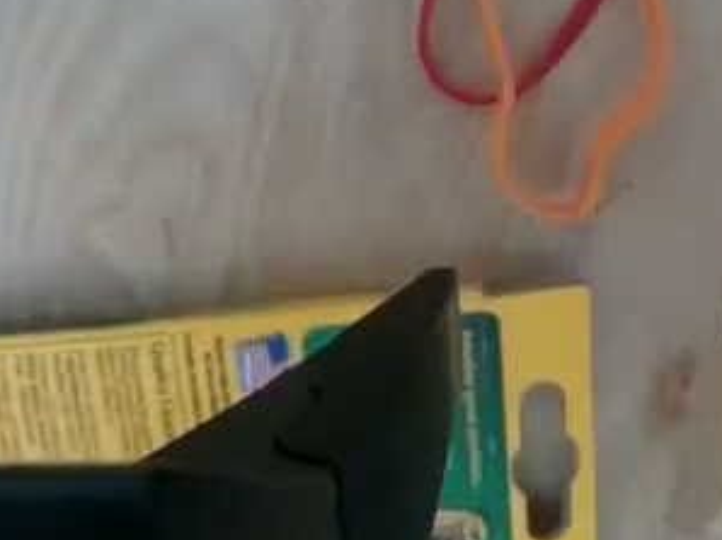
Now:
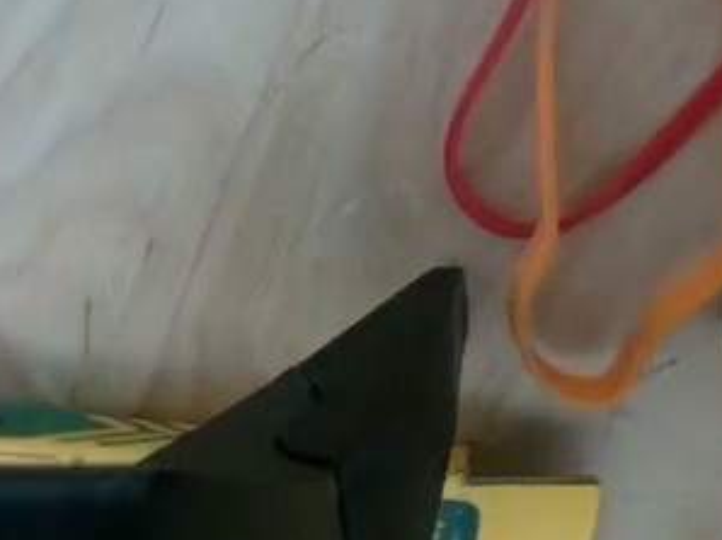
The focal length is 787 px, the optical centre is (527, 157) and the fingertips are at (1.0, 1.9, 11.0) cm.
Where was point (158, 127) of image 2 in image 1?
[199, 72]
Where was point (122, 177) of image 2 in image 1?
[178, 116]
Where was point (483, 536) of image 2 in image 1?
[505, 340]
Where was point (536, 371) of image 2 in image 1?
[524, 204]
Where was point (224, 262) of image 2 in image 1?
[266, 171]
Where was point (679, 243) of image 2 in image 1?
[609, 90]
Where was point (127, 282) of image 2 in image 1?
[194, 197]
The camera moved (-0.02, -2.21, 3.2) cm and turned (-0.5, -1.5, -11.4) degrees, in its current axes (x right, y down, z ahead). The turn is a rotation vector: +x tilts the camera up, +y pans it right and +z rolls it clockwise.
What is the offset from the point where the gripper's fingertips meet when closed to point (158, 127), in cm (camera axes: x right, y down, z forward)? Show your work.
In image 1: (199, 72)
Lens distortion: small
Corrected for the turn = (199, 72) rotated by (0.5, 1.5, 11.4) degrees = (246, 5)
Shift in y = 5 - 127 = -122 px
Pixels from centre = 5 - 157 = -152 px
Depth = (focal length × move down - pixels from centre × move ahead) / shift = (787 × (-2.21) - (-152) × 3.2) / (-122) = (-1739.27 - (-486.4)) / (-122) = -1252.87 / (-122) = 10.3 cm
Right of the camera = (x - centre x) × depth / focal length = (158 - 527) × 10.3 / 787 = -4.8 cm
Down from the camera = (y - centre y) × depth / focal length = (127 - 157) × 10.3 / 787 = -0.4 cm
From the fingertips = (right, down, depth) - fingertips = (-4.8, -0.4, 10.3) - (1.0, 1.9, 11.0) = (-5.8, -2.3, -0.7) cm
Between the fingers? no
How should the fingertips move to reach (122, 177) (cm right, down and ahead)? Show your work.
In image 1: (178, 116)
Lens distortion: small
Corrected for the turn = (178, 116) rotated by (0.5, 1.5, 11.4) degrees = (217, 44)
Shift in y = 44 - 177 = -133 px
Pixels from centre = 44 - 157 = -113 px
Depth = (focal length × move down - pixels from centre × move ahead) / shift = (787 × (-2.21) - (-113) × 3.2) / (-133) = (-1739.27 - (-361.6)) / (-133) = -1377.67 / (-133) = 10.4 cm
Right of the camera = (x - centre x) × depth / focal length = (122 - 527) × 10.4 / 787 = -5.4 cm
Down from the camera = (y - centre y) × depth / focal length = (177 - 157) × 10.4 / 787 = 0.3 cm
From the fingertips = (right, down, depth) - fingertips = (-5.4, 0.3, 10.4) - (1.0, 1.9, 11.0) = (-6.4, -1.6, -0.6) cm
Between the fingers? no
